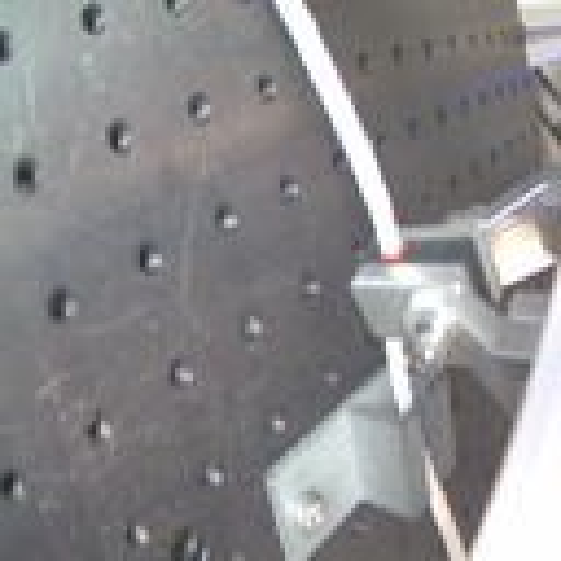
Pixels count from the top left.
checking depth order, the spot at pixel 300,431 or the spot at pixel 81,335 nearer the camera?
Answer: Looks like the spot at pixel 81,335.
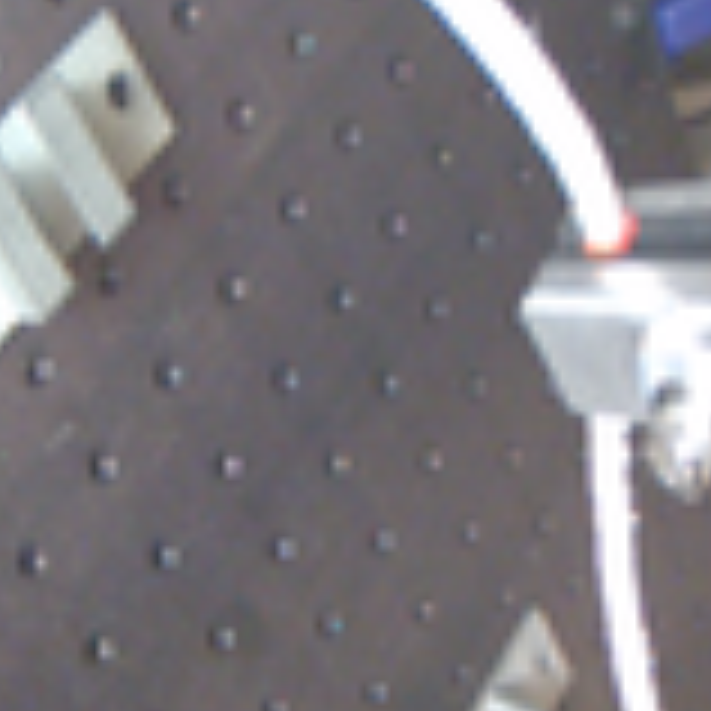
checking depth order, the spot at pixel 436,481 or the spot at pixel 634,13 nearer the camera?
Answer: Looks like the spot at pixel 436,481.
